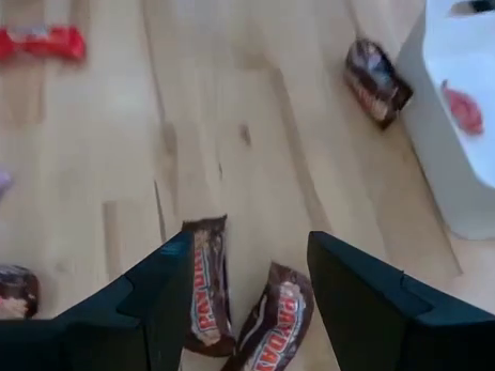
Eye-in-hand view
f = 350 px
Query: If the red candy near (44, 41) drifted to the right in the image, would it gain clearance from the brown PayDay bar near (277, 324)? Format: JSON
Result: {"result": "no"}
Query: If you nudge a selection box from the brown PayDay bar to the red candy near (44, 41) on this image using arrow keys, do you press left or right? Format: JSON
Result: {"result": "left"}
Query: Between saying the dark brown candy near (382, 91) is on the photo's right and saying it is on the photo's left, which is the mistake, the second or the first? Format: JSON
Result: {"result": "the second"}
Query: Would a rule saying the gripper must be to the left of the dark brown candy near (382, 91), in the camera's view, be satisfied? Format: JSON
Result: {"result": "yes"}
